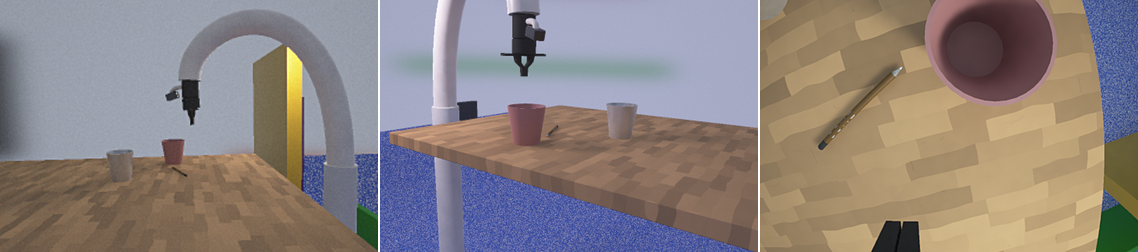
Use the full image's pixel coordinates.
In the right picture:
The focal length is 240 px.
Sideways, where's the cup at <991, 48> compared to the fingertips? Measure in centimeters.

6.8 centimeters right, roughly.

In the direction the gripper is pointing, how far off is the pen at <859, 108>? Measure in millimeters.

Looks like 137 millimeters.

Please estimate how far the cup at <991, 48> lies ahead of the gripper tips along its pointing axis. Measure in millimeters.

The cup at <991, 48>: 134 millimeters.

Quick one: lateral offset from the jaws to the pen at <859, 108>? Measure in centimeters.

6.0 centimeters left, approximately.

